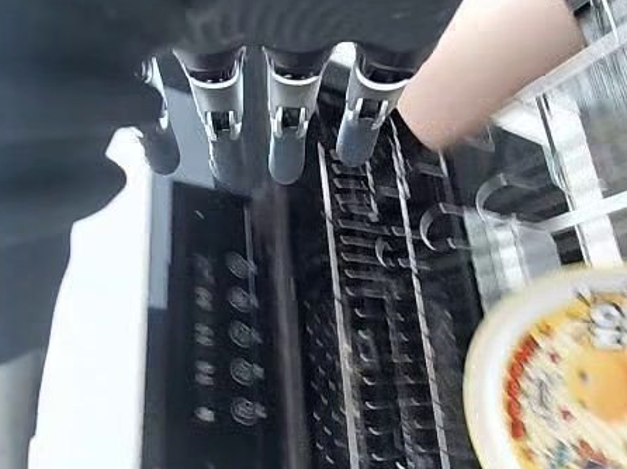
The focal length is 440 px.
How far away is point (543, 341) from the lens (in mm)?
366

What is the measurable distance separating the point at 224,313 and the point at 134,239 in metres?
0.081

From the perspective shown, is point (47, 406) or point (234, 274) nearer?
point (47, 406)

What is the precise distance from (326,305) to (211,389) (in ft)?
0.439

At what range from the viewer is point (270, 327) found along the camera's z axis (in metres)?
0.327

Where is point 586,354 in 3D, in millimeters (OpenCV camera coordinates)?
(191, 85, 345)

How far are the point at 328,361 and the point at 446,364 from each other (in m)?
0.145

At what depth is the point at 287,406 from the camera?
1.055 feet

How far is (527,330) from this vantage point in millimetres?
373

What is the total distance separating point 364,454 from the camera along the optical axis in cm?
38.1

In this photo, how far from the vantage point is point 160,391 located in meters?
0.258

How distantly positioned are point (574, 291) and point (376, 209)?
0.178 m

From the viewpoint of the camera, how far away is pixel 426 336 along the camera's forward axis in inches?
17.90

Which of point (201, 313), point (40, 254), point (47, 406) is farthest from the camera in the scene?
point (201, 313)

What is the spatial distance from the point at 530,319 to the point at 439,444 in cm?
14.9

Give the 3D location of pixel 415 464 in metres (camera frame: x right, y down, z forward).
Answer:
(0.089, 0.205, 0.413)

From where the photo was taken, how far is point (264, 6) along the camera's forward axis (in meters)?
0.072

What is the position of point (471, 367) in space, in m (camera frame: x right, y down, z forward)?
(0.130, 0.112, 0.395)

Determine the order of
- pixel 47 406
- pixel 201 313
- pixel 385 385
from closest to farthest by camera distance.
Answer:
pixel 47 406, pixel 201 313, pixel 385 385

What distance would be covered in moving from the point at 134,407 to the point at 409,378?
10.69 inches

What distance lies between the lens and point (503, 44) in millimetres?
323

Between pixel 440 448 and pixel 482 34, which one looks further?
pixel 440 448
